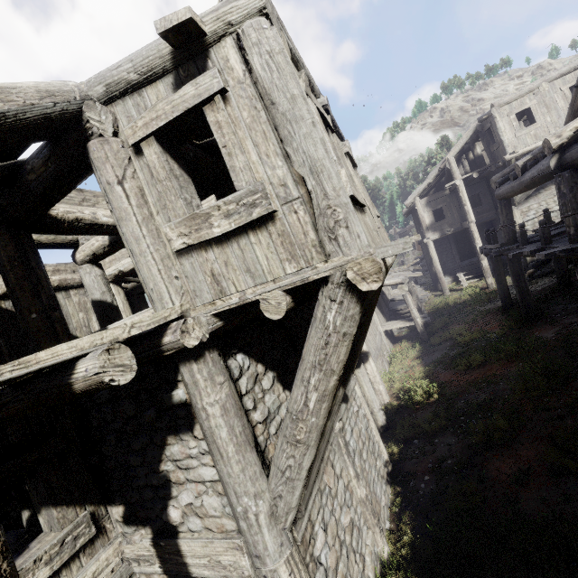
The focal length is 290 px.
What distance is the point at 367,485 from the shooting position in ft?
20.2

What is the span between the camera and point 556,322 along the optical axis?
10383mm

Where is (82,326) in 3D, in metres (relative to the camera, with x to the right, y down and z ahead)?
(-6.59, 1.20, 9.23)

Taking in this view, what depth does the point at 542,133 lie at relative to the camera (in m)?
15.3

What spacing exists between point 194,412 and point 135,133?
3.31 metres

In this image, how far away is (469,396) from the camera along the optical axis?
359 inches

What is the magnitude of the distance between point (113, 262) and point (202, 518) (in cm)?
903

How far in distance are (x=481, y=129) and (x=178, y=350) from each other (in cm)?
2259

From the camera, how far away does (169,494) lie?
12.6 feet

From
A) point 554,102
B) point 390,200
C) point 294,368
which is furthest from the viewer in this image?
point 390,200

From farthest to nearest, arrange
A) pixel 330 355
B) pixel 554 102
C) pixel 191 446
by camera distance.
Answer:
pixel 554 102
pixel 191 446
pixel 330 355

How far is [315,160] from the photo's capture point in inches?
104

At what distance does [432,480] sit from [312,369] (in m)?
6.37

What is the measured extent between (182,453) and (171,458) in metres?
0.23

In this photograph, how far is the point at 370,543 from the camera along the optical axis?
5234 mm

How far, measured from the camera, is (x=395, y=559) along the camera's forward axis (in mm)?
5730

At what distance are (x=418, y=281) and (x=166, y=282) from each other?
1189 inches

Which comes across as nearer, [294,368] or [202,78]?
[202,78]

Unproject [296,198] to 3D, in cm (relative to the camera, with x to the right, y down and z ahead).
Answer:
(8, -89, 283)

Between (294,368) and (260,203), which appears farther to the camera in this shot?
(294,368)

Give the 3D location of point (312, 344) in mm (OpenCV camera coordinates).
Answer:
(233, 563, 2928)

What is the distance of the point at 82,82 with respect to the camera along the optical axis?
11.6ft

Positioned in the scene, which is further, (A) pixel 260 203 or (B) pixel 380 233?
(B) pixel 380 233
